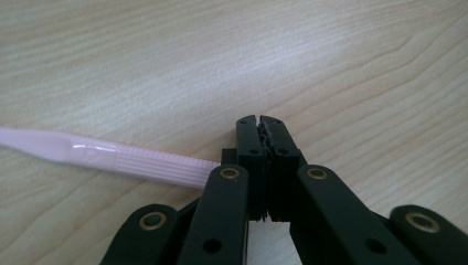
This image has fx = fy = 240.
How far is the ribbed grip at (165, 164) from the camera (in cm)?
10.7
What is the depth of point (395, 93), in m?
0.129
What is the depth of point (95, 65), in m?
0.103
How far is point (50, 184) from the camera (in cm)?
9.8
